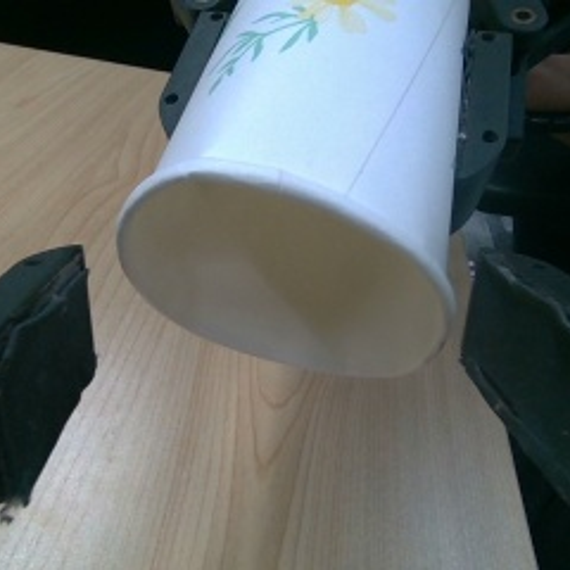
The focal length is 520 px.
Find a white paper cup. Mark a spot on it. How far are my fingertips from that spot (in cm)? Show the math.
Where the fingertips would meet: pixel (292, 294), depth ~ 11.2 cm
White paper cup: pixel (319, 143), depth ~ 7.4 cm
Forward = object depth - fingertip depth = 7.4 - 11.2 = -3.8 cm
Right of the fingertips ~ 0.1 cm
Down from the fingertips ~ -2.2 cm
Distance = sqrt(forward**2 + right**2 + down**2) = sqrt((-3.8)**2 + 0.1**2 + (-2.2)**2) = 4.4 cm
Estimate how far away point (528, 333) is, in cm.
8.5
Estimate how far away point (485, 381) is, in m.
0.097
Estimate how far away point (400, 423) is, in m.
0.216
